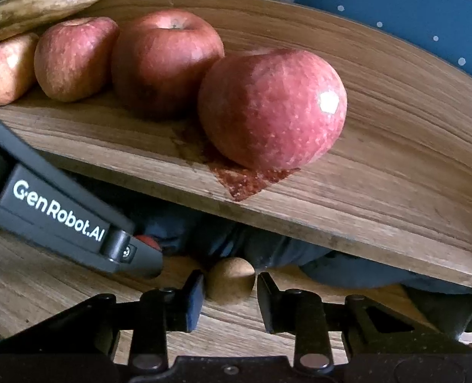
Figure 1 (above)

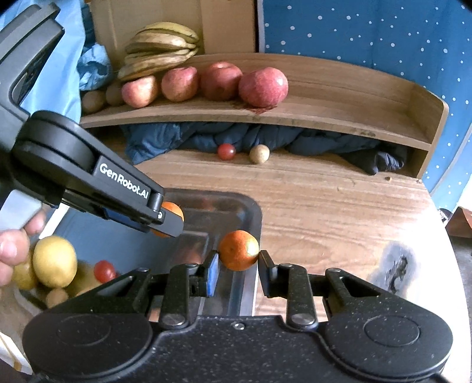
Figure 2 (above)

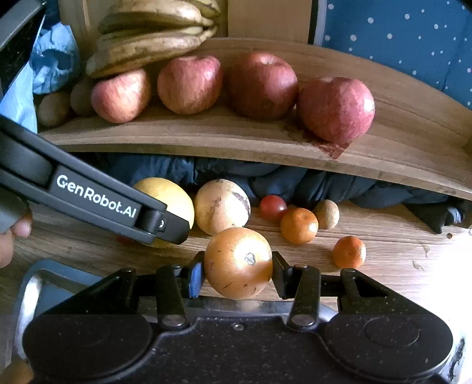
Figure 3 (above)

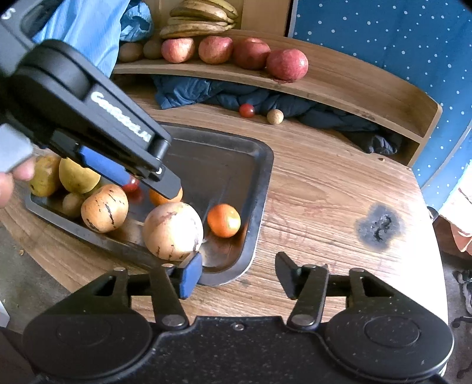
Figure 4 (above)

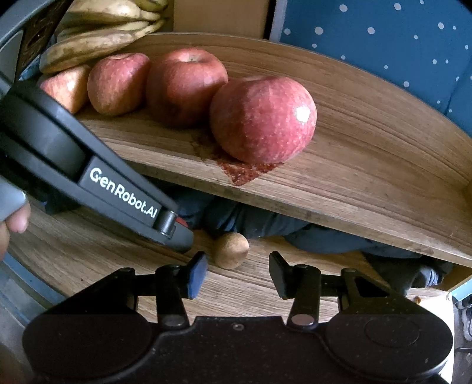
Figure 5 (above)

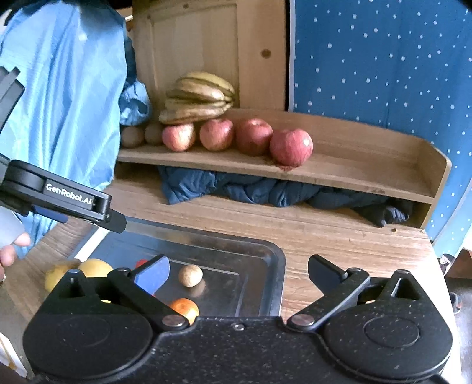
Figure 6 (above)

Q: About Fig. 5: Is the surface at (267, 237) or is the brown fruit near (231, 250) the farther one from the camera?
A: surface at (267, 237)
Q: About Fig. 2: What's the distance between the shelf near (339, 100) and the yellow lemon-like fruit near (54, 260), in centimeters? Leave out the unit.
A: 44
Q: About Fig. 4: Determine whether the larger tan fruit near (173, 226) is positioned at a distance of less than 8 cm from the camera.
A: No
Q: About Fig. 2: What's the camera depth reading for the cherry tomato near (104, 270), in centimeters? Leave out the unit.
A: 18
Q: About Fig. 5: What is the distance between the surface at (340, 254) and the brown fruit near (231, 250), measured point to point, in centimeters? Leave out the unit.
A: 10
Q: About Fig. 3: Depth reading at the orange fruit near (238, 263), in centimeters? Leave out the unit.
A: 12
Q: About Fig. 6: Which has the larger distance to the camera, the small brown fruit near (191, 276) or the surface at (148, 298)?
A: small brown fruit near (191, 276)
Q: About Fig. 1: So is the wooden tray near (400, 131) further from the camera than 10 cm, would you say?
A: Yes
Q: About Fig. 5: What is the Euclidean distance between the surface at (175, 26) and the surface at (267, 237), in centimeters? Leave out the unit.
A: 22
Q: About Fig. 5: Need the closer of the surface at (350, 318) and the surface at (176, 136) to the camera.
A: surface at (350, 318)
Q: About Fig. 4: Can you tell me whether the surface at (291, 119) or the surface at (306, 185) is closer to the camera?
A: surface at (306, 185)
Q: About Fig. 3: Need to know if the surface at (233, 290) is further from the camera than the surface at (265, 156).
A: No
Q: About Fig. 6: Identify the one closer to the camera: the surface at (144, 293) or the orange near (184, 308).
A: surface at (144, 293)
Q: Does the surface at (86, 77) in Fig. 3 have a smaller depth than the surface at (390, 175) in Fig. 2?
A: Yes
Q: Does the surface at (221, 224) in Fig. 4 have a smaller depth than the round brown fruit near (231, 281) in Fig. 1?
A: No
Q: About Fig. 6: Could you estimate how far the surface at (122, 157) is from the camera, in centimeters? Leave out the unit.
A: 42
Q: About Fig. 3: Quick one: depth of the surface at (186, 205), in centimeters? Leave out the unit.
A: 17
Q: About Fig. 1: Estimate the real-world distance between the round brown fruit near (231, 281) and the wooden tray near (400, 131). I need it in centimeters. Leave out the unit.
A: 15
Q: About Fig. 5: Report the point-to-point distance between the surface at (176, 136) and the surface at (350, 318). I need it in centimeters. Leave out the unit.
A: 16
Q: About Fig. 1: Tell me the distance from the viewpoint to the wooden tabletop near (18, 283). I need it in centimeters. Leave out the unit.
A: 14
